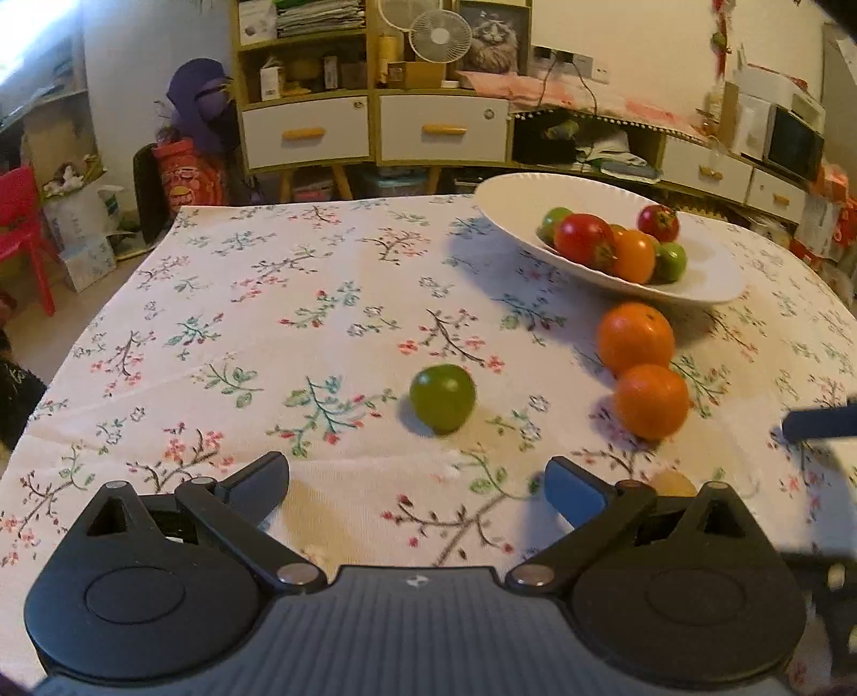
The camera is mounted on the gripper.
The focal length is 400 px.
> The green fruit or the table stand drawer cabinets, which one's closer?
I'd say the green fruit.
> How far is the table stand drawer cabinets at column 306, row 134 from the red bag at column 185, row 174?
That's roughly 16.8 inches.
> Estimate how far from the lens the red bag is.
It's about 39.4 inches away.
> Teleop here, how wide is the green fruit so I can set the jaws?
The green fruit: about 1.1 inches.
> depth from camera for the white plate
9.3 inches.
